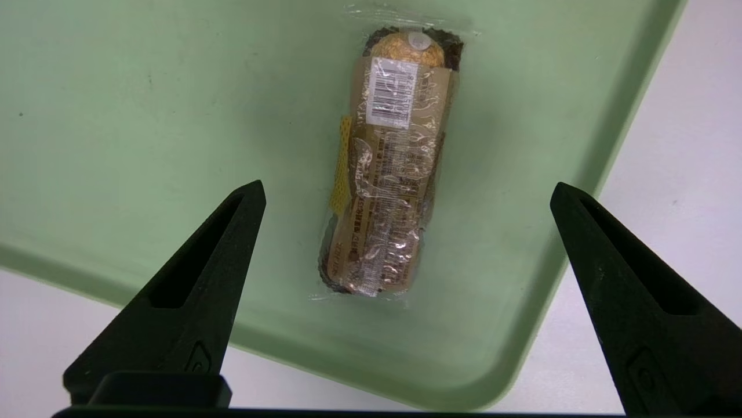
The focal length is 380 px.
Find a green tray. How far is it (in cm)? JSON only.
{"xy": [116, 116], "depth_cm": 19.6}
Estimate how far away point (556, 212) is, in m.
0.116
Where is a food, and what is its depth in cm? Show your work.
Location: (385, 175)
Edge pixels: (362, 294), (413, 28)
Apparent size = √((413 - 362)² + (294 - 28)²) = 271 px
True size ≈ 11.4 cm
Depth = focal length × true size / apparent size = 380 × 11.4 / 271 = 16.0 cm
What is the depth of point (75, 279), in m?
0.219
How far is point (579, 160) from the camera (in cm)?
17.5
